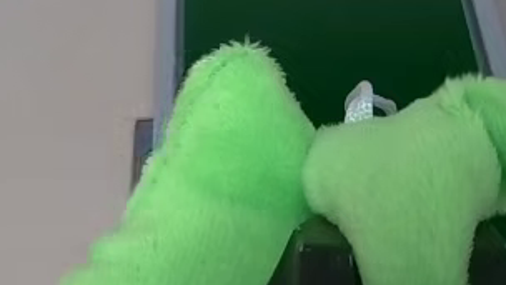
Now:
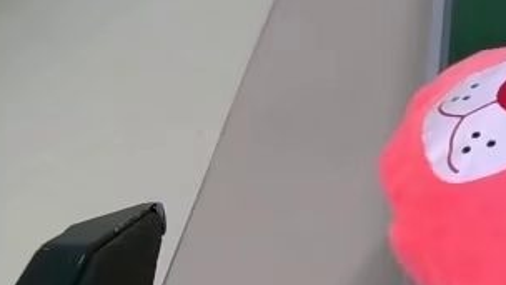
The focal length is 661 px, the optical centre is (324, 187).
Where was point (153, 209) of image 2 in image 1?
on the gripper
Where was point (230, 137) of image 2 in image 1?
out of view
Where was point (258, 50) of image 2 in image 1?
out of view
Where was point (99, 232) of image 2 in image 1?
on the gripper
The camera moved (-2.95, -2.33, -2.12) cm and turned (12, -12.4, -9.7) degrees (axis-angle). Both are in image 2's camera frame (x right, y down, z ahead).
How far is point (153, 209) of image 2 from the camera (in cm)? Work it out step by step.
Same point in image 1: it moves with the camera, so can't triangulate
Depth ≈ 9.9 cm
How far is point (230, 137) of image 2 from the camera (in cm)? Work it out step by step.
Same point in image 1: out of view, so can't triangulate
Depth ≈ 37.3 cm
